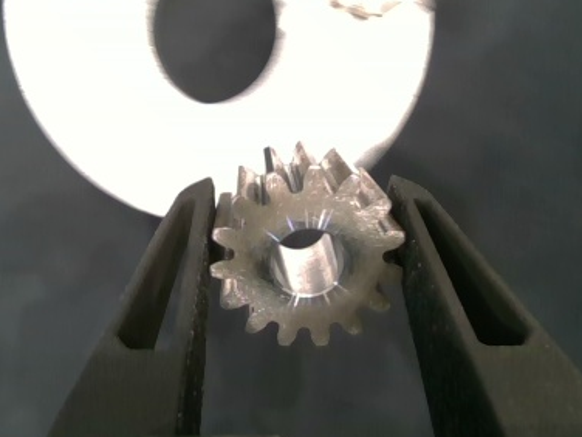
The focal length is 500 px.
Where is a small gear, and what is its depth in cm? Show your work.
Location: (274, 227)
Edge pixels: (296, 334), (318, 163)
Apparent size = sqrt((318 - 296)^2 + (334 - 163)^2) = 172 px
True size ≈ 3.8 cm
Distance from the camera = focal length * true size / apparent size = 500 * 3.8 / 172 = 11.0 cm
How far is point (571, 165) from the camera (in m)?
0.18
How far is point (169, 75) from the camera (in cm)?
17.9
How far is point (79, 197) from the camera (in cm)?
19.6
